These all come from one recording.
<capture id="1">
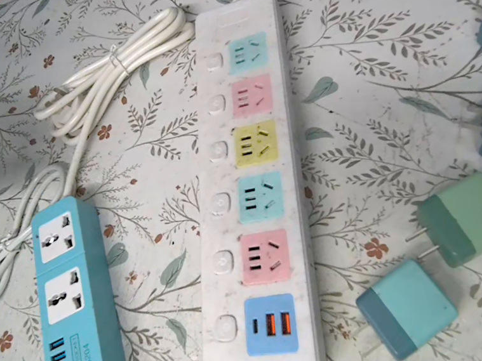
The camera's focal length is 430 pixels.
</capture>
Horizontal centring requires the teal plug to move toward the left.
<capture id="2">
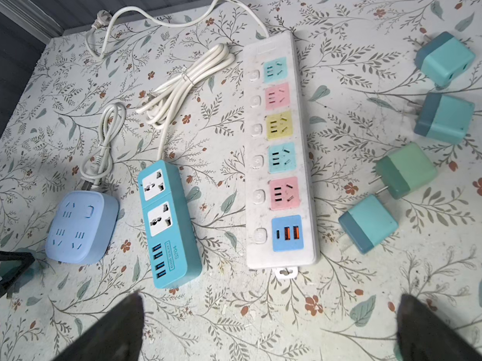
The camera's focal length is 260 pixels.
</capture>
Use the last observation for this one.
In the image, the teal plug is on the right.
